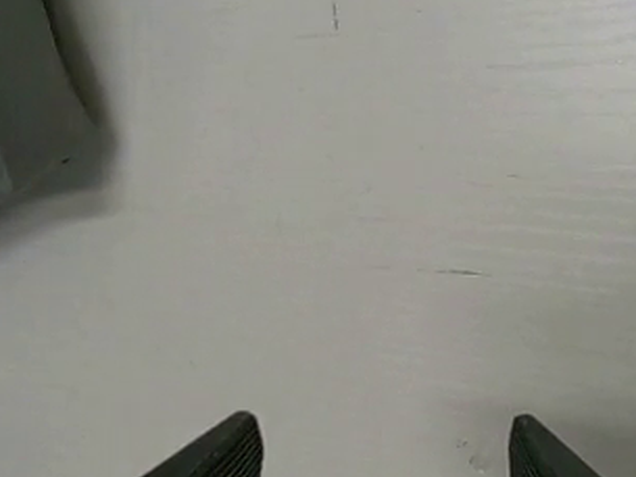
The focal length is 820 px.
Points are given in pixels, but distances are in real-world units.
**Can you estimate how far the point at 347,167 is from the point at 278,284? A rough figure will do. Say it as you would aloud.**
Five centimetres

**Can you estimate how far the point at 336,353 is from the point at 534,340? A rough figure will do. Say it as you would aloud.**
Six centimetres

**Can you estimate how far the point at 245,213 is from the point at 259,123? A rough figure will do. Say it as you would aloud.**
Three centimetres

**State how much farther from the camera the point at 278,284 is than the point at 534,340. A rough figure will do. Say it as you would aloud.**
Five centimetres

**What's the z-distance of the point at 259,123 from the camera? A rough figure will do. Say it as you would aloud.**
Twenty-four centimetres

